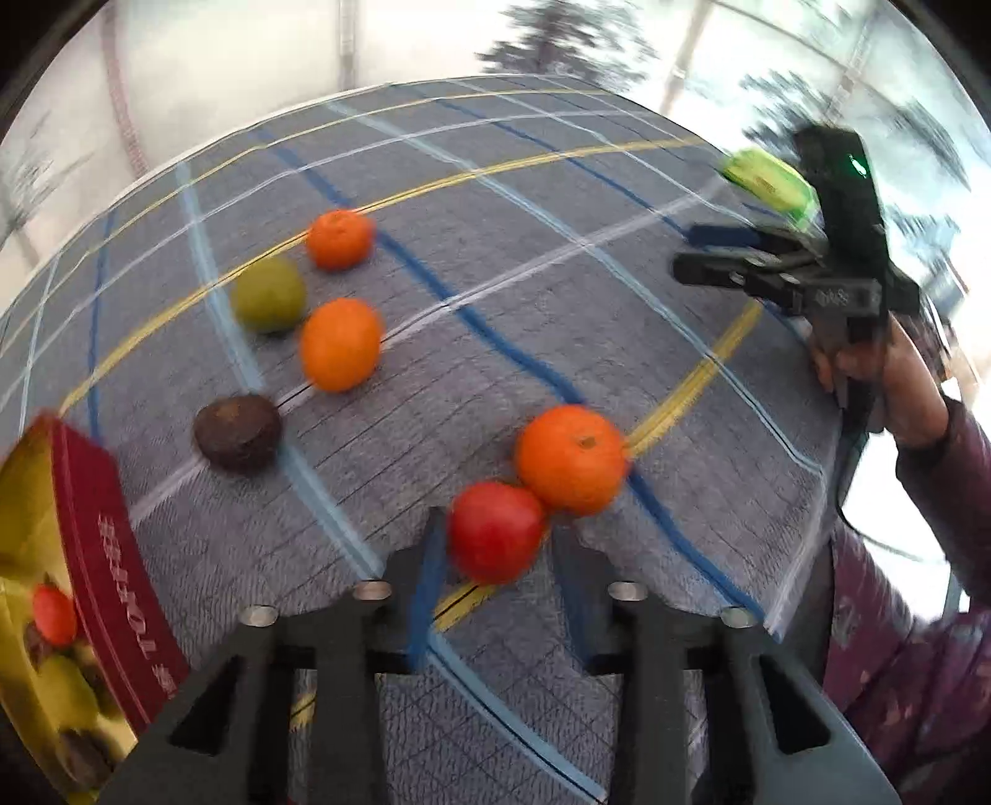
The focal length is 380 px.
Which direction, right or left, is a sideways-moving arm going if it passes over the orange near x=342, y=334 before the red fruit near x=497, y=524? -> right
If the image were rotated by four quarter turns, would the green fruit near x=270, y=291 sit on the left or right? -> left
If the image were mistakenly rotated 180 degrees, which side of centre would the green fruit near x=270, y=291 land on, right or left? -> right
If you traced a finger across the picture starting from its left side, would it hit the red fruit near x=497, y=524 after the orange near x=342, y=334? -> yes
